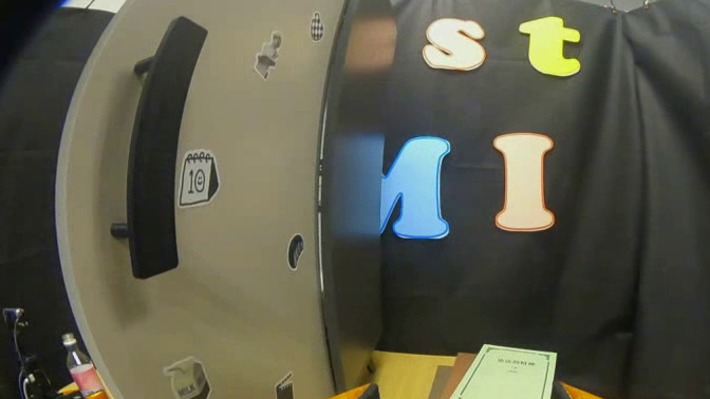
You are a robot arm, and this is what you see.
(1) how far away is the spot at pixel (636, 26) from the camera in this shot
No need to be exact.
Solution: 0.63 m
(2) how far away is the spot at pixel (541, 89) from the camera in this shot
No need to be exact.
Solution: 0.75 m
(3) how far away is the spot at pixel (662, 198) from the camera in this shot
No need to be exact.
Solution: 0.51 m
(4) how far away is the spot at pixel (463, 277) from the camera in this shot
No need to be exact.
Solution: 0.75 m
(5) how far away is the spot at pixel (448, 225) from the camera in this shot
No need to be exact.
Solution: 0.77 m
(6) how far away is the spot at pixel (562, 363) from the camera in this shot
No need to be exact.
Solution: 0.63 m
